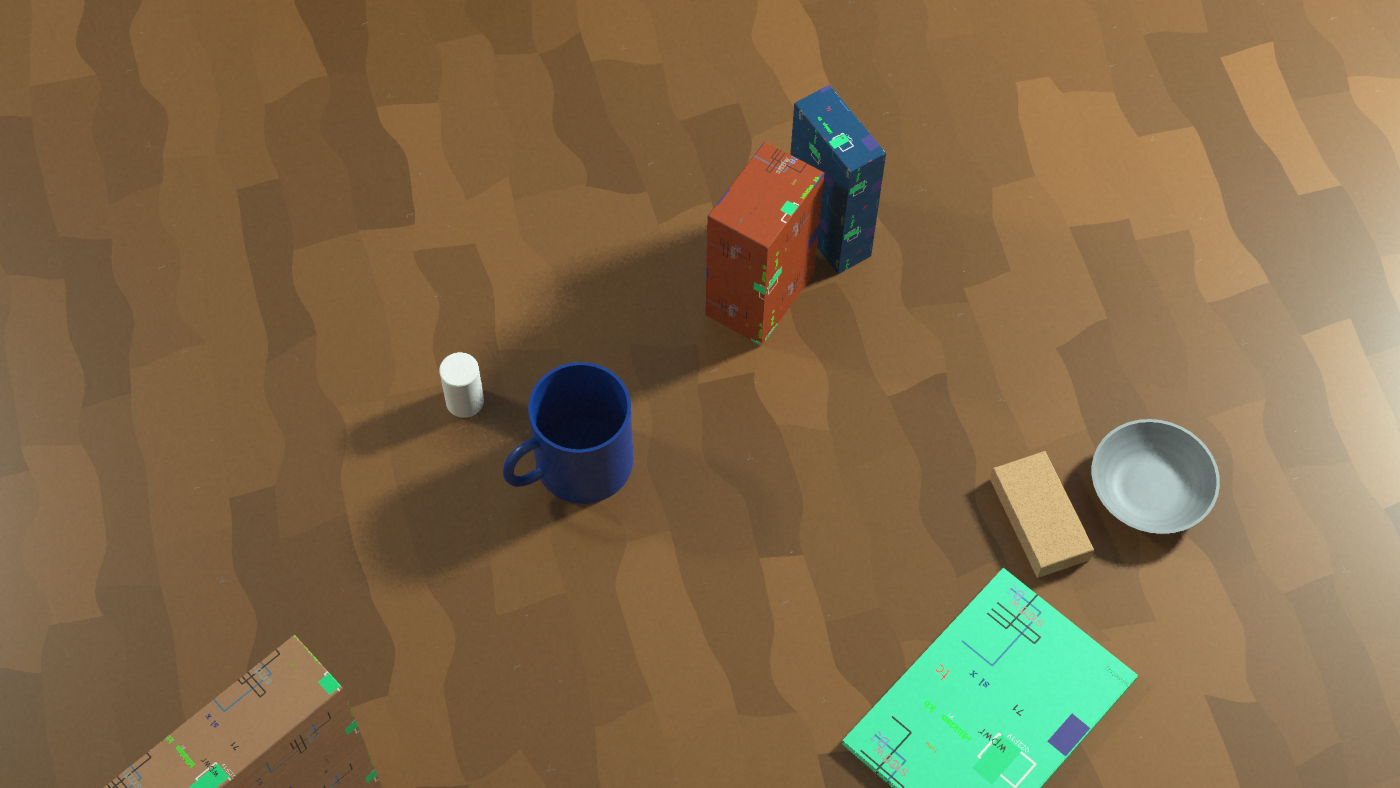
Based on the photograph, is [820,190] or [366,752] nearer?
[366,752]

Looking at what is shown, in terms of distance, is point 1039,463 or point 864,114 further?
point 864,114

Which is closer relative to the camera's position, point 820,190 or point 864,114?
point 820,190

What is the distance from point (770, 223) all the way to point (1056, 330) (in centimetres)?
32.9

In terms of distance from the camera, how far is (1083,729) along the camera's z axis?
1.821m

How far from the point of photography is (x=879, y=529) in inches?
75.68

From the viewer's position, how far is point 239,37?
86.01 inches

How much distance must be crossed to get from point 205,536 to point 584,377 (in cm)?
37.2

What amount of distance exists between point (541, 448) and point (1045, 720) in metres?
0.498

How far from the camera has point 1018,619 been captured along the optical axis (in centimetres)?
187.0

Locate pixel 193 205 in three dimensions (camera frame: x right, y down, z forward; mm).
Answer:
(-499, -186, 2085)

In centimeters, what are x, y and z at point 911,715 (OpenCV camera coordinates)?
(18.2, 27.7, 182.6)

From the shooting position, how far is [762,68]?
7.120ft

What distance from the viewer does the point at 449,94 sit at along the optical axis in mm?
2152

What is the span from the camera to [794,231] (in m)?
1.911

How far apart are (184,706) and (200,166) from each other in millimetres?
569

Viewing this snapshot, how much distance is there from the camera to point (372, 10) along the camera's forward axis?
2203 mm
